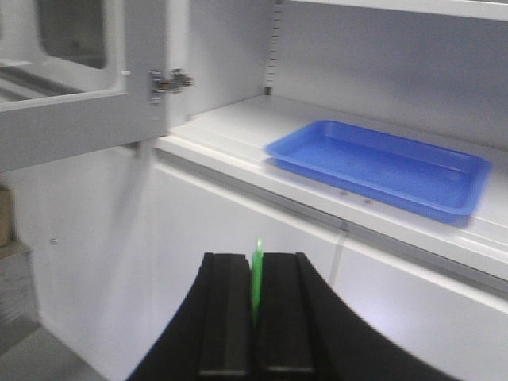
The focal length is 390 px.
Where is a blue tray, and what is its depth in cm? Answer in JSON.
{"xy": [432, 182], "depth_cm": 66.2}
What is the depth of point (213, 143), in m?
0.759
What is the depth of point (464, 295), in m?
0.515
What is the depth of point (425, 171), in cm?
69.7
